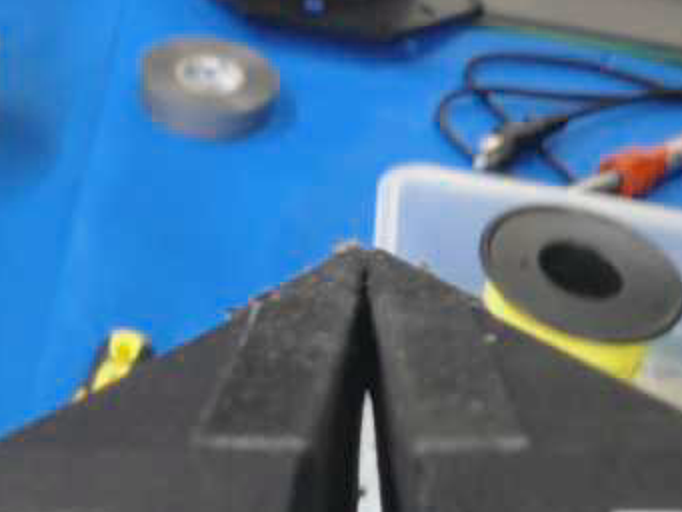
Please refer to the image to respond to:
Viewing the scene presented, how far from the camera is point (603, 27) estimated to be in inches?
32.87

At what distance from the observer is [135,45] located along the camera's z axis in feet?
2.367

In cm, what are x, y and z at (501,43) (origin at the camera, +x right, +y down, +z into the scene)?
(9.8, -13.1, 79.5)

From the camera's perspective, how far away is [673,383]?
1.881 feet

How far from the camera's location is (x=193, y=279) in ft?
1.890

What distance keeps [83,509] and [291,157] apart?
57.7 centimetres

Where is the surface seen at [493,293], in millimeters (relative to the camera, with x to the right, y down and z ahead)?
(54, 13, 463)

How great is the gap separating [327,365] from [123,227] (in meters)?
0.499

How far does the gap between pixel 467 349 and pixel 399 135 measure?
58.0cm

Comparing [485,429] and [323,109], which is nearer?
[485,429]

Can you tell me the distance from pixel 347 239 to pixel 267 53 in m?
0.169

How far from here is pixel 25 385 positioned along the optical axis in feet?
1.673

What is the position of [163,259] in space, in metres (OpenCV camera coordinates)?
(-0.080, 0.001, 0.584)

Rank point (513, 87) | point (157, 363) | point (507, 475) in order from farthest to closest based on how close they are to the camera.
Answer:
point (513, 87) > point (157, 363) > point (507, 475)

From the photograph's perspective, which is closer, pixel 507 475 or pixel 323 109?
pixel 507 475

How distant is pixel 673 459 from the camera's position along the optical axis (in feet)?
0.308

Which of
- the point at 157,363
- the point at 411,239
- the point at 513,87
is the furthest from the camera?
the point at 513,87

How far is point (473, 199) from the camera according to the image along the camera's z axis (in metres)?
0.549

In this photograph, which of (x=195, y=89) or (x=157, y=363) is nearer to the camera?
(x=157, y=363)

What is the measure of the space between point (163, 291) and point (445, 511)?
0.492 metres

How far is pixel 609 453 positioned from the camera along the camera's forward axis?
0.317 ft

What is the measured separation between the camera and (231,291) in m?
0.574

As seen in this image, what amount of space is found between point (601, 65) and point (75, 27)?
0.315 meters
